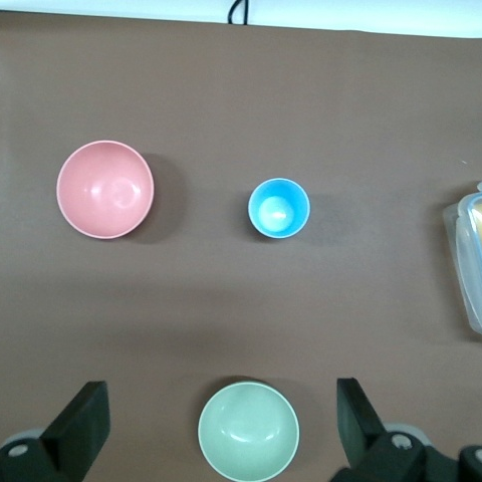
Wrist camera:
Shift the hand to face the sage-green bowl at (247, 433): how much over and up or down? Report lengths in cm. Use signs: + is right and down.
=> 1.1, 25.8
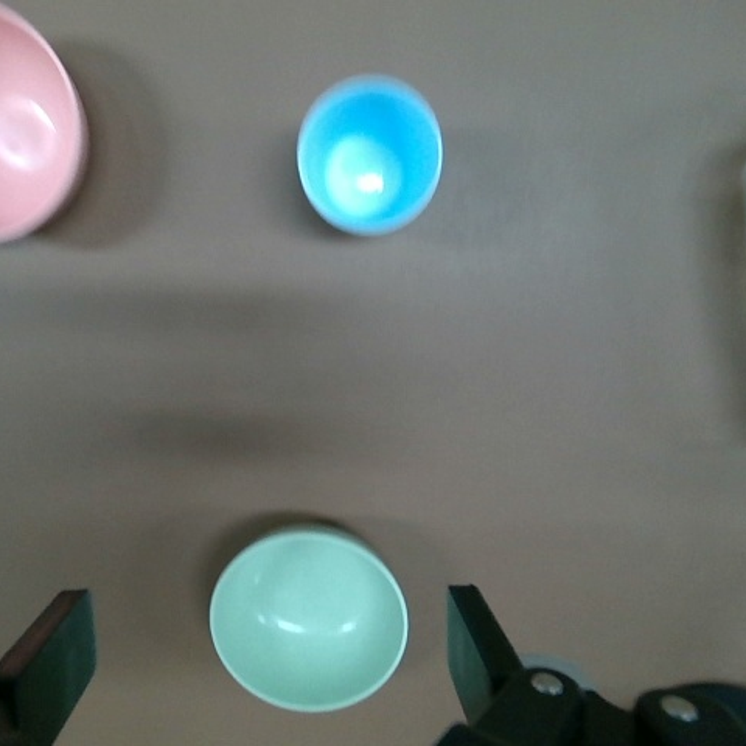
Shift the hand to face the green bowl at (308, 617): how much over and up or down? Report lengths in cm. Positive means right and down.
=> 1.1, 15.5
